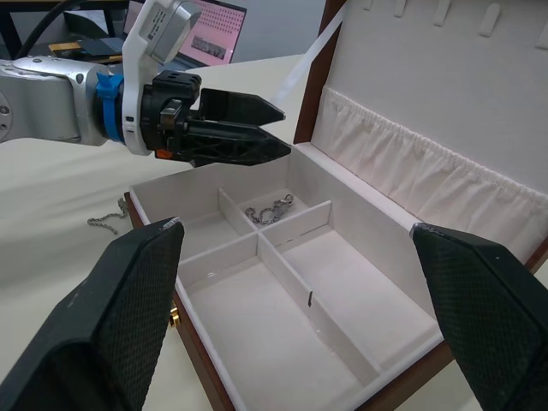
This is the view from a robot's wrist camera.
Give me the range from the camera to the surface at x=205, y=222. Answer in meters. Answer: ~0.318 m
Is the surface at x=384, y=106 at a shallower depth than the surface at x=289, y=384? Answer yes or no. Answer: no
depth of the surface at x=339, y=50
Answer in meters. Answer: ~0.310 m
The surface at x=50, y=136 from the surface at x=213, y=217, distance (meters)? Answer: ~0.148 m
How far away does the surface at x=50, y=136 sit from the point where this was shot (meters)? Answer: ~0.253 m
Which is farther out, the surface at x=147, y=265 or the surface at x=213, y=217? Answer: the surface at x=213, y=217
